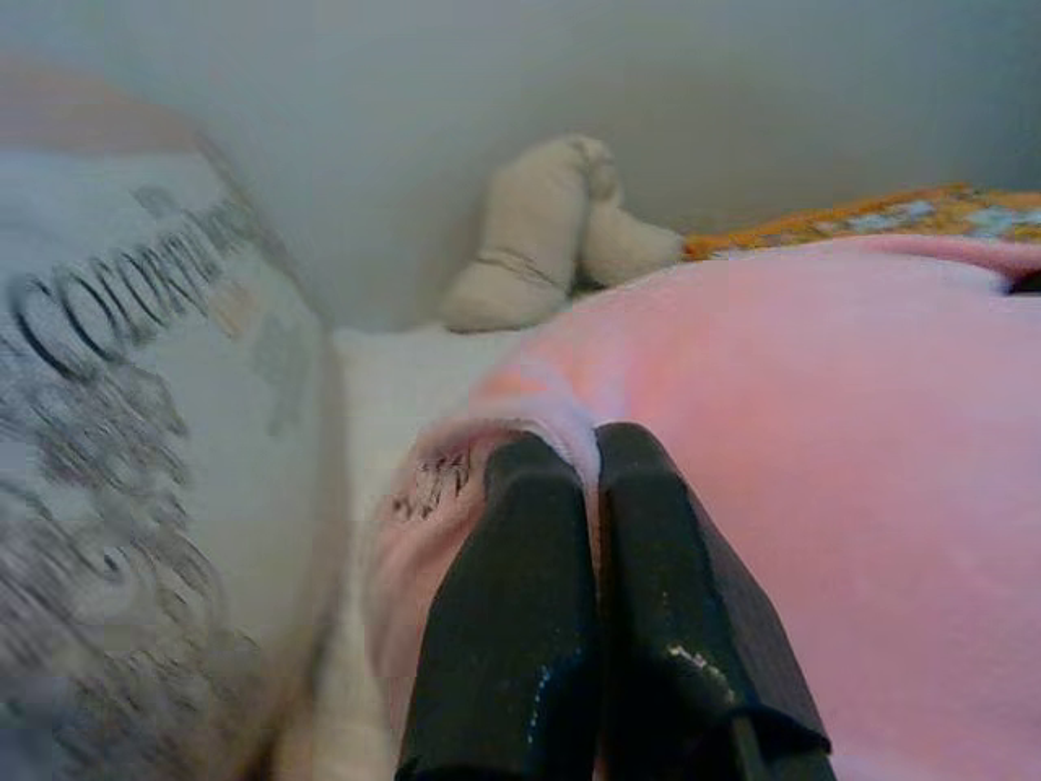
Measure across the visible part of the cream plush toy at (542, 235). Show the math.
True size: about 23.4 cm
Edge pixels: (511, 163), (568, 293)
Size in the image = sqrt((568 - 511)^2 + (293 - 163)^2) = 142 px
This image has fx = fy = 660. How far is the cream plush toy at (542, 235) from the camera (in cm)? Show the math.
Depth = focal length * true size / size in the image = 660 * 23.4 / 142 = 108.8 cm
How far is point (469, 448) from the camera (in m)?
0.111
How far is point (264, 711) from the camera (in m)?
0.345
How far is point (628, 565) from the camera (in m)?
0.066
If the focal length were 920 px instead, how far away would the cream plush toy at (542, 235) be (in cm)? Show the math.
Depth = focal length * true size / size in the image = 920 * 23.4 / 142 = 151.6 cm
